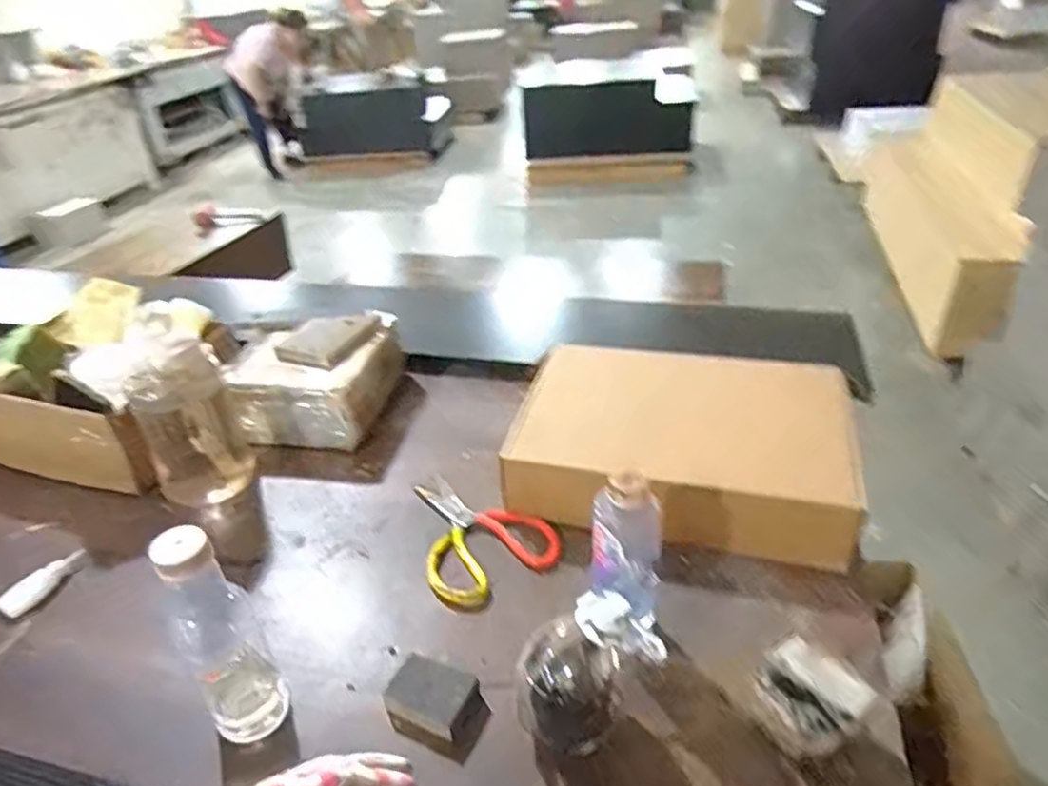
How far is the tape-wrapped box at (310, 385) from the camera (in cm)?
99.4
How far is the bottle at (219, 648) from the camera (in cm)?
56.2
